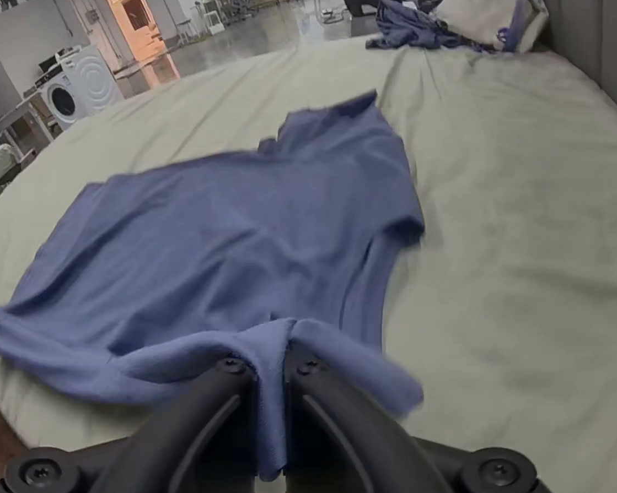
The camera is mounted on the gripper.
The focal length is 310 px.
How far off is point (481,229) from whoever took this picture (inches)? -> 11.4 inches.
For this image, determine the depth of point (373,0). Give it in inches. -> 116.8 inches.
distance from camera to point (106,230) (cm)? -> 42.2 centimetres.
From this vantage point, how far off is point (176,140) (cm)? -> 60.6 centimetres.
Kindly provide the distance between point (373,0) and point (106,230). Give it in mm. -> 4044 millimetres.
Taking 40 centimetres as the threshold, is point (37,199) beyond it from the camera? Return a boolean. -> True
